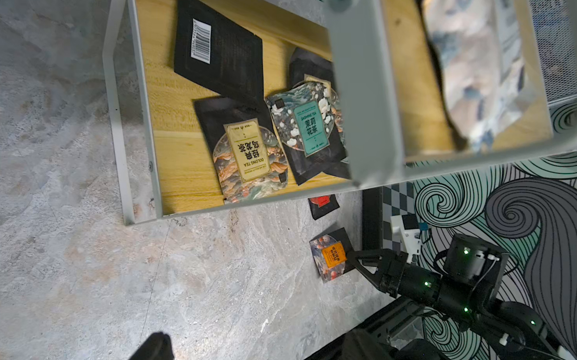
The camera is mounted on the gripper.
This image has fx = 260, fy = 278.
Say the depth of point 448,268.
45.9 cm

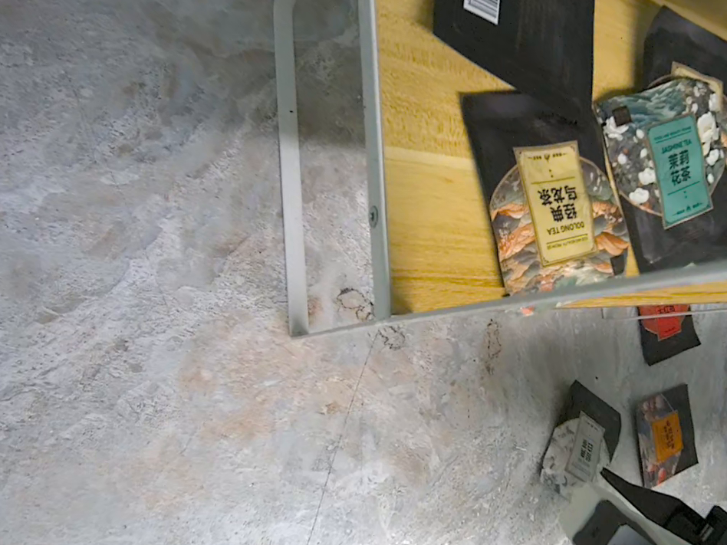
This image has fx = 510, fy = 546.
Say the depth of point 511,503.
38.0 cm

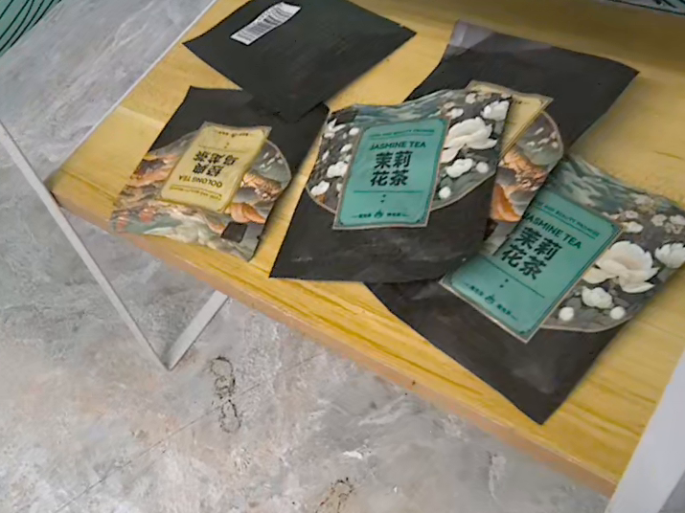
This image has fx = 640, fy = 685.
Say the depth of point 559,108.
26.2 cm

